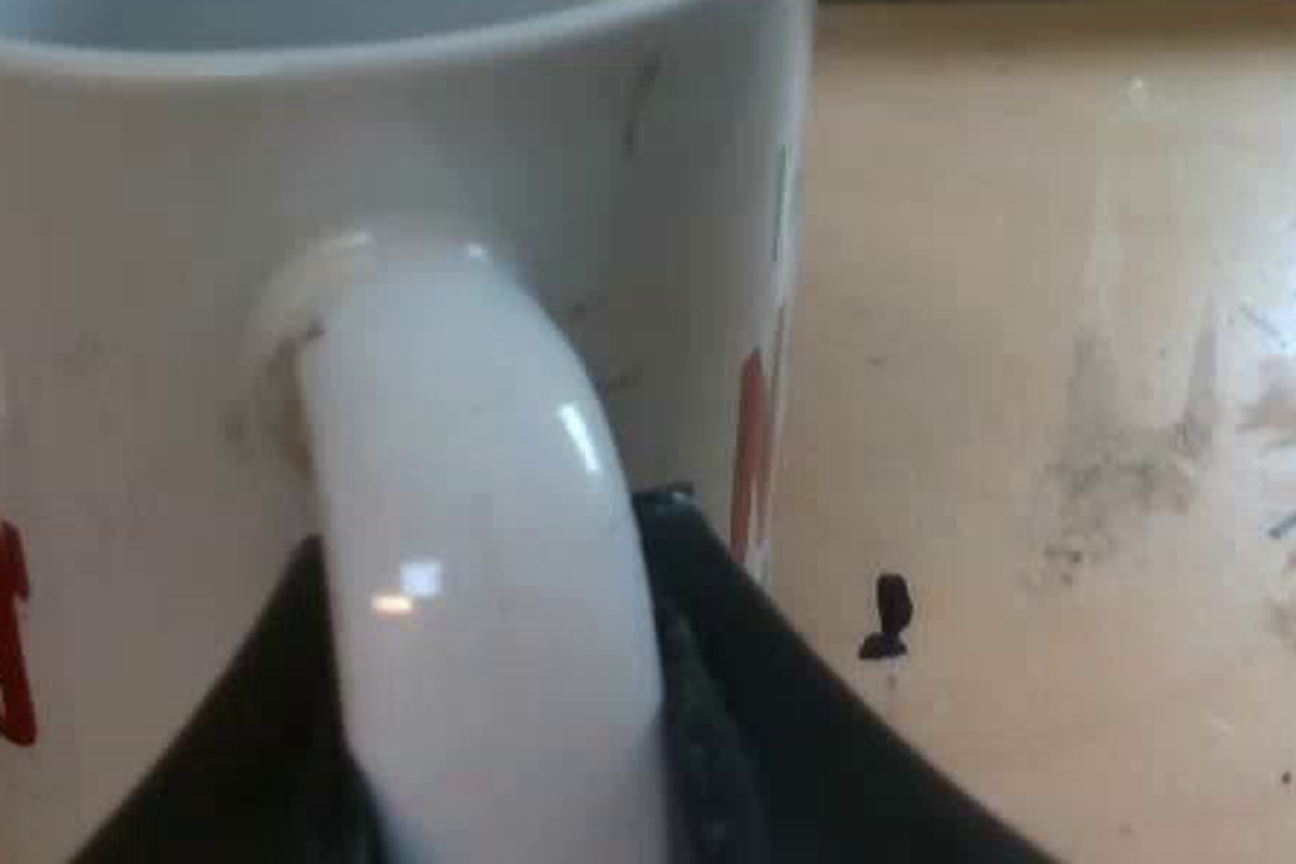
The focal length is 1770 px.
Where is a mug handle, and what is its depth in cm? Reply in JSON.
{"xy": [476, 517], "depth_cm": 8.6}
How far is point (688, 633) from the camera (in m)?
0.089
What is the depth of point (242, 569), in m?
0.121
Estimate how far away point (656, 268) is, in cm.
12.4
